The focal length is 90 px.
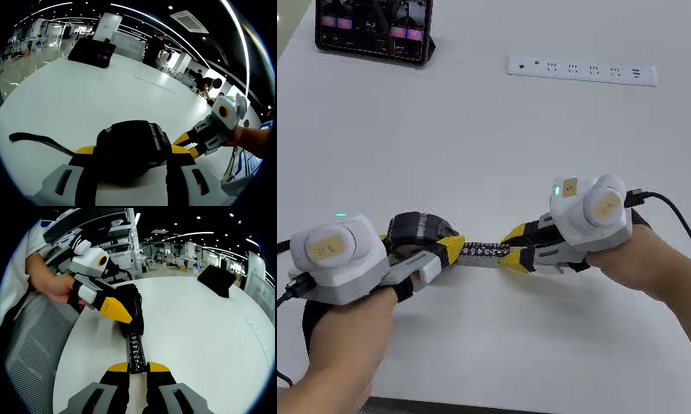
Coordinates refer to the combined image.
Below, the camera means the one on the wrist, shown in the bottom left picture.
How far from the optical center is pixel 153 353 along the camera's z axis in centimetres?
14.4

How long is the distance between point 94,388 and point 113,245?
245.3 centimetres

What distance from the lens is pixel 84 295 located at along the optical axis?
121mm

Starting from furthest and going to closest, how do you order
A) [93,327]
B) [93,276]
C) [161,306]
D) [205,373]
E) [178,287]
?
[178,287]
[161,306]
[93,327]
[93,276]
[205,373]

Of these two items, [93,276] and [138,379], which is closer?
[138,379]

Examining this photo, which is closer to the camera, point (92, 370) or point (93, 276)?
point (92, 370)

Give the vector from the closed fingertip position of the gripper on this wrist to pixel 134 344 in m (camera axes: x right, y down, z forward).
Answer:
(-0.012, -0.017, 0.020)

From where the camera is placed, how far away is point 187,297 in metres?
0.275

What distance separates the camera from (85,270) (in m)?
0.133

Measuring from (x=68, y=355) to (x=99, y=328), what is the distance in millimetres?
106

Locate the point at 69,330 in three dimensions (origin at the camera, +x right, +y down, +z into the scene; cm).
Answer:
(-22.2, 4.2, 23.0)

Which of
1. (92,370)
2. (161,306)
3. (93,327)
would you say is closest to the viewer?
(92,370)

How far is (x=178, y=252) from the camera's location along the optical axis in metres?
4.337

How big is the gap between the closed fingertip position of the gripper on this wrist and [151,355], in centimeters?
2.4

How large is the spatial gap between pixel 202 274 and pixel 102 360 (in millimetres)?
608

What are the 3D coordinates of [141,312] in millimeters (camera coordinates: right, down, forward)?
(4, -8, 167)

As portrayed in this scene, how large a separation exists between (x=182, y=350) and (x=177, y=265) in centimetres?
466.5

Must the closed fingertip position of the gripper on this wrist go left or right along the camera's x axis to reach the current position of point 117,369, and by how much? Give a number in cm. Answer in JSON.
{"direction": "left", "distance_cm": 2.7}

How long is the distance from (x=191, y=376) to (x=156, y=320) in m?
0.144

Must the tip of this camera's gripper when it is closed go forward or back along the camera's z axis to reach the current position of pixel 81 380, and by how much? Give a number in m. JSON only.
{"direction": "back", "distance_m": 0.020}

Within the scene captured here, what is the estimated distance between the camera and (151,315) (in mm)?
226

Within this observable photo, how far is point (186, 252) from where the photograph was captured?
3.828 m

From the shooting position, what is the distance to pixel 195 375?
96 millimetres

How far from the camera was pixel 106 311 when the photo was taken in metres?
0.136

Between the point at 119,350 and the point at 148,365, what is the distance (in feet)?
0.248

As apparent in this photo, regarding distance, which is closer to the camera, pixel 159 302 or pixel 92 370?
pixel 92 370

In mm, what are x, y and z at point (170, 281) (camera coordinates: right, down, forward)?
(155, -179, 410)
